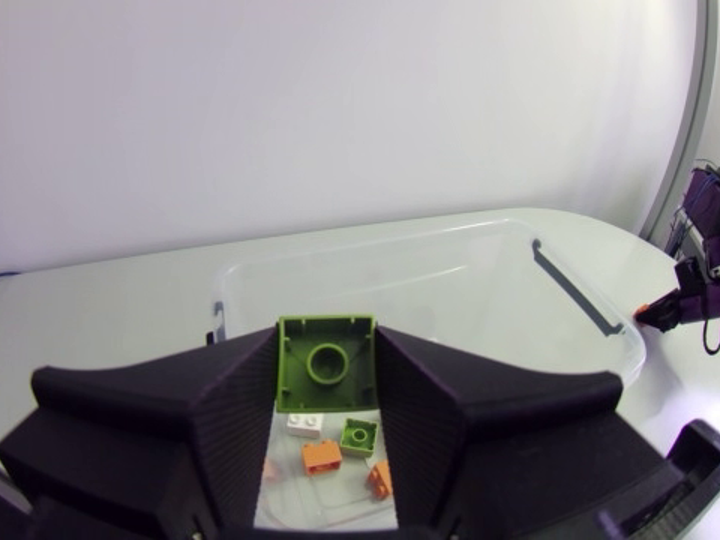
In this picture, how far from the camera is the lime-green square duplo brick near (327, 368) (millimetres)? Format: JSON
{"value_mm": 104}

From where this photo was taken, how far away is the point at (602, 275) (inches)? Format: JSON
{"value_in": 21.5}

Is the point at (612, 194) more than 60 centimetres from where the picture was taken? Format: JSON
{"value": true}

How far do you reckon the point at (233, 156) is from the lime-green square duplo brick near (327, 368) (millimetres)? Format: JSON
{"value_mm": 440}

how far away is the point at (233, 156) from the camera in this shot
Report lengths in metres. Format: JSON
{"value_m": 0.456}

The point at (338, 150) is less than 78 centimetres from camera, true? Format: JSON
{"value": true}

